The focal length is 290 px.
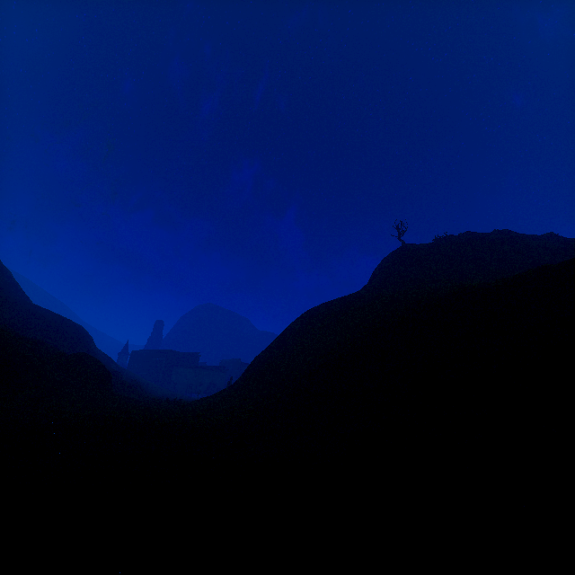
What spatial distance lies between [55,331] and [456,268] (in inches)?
1937

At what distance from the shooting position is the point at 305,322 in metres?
28.3

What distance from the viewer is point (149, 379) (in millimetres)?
77625

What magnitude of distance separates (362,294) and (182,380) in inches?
2437

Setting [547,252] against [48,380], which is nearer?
[48,380]

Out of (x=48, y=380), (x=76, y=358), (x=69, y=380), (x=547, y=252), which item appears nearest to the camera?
(x=48, y=380)

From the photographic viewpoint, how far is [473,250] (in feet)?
102

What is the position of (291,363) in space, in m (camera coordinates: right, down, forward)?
(0.31, 5.78, 21.88)

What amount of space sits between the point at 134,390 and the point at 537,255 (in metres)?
47.6

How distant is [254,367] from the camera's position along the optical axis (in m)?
25.6

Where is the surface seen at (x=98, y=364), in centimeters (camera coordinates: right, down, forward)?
(-1558, 633, 2369)

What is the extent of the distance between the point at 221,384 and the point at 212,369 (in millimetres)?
5444

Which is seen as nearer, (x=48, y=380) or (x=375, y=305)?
(x=48, y=380)

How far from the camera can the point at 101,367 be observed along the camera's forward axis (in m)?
23.7

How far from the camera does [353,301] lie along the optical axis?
26.5 metres

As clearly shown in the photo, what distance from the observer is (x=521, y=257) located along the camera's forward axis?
2811cm

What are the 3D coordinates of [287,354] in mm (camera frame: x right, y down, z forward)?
(-38, 5617, 24125)

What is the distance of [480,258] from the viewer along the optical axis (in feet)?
97.0

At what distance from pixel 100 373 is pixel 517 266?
121 ft

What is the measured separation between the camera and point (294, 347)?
24531 mm

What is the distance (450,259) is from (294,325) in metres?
18.3

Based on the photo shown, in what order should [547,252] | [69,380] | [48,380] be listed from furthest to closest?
1. [547,252]
2. [69,380]
3. [48,380]

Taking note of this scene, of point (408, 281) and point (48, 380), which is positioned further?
point (408, 281)
